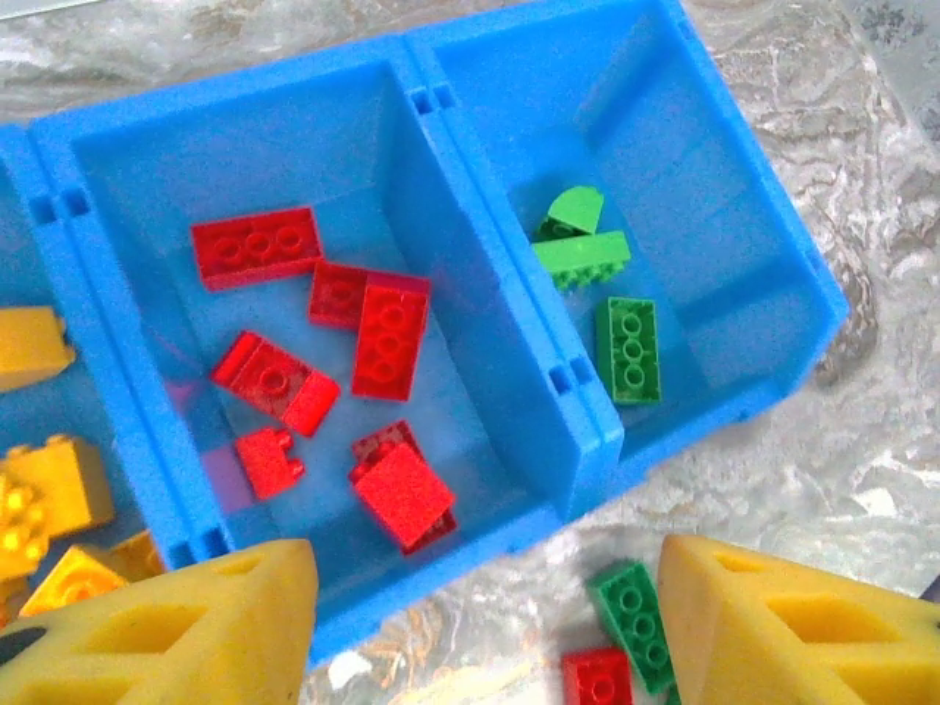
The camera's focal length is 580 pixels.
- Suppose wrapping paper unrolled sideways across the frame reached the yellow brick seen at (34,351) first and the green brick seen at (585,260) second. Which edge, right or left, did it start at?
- Left
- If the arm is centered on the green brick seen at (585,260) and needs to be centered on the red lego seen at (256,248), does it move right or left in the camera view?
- Left
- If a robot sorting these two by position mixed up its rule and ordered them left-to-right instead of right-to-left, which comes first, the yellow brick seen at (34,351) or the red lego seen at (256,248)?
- The yellow brick
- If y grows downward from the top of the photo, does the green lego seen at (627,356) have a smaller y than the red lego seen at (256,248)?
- No
